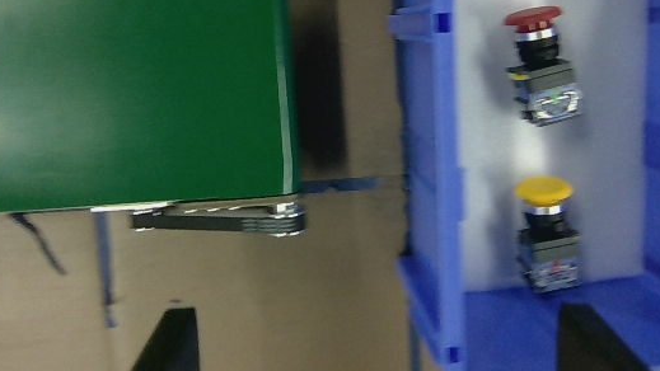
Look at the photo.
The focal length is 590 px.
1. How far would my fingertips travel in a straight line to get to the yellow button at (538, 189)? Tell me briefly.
293 millimetres from the fingertips.
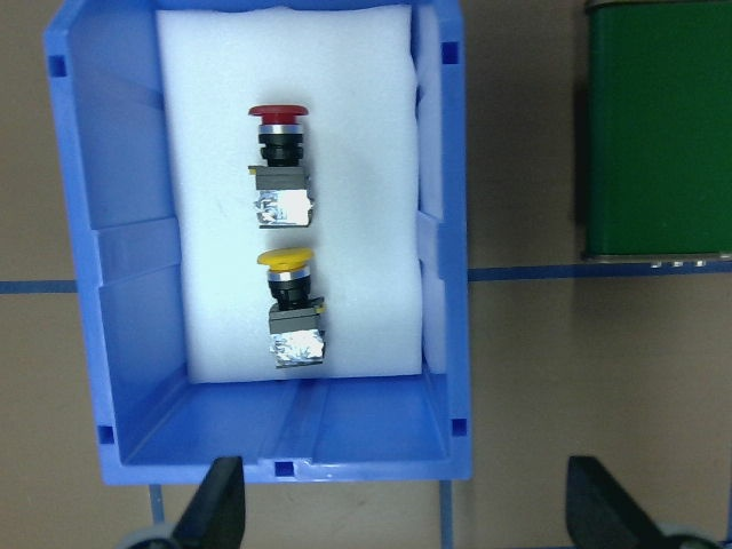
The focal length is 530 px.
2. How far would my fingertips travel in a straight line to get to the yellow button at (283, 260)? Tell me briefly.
211 millimetres from the fingertips.
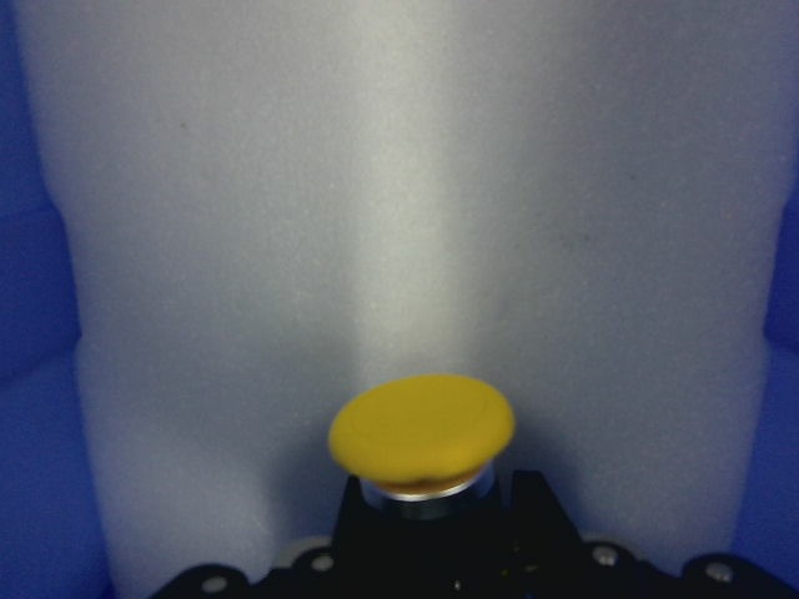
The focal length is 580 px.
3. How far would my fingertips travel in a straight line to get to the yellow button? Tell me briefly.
46 millimetres from the fingertips.
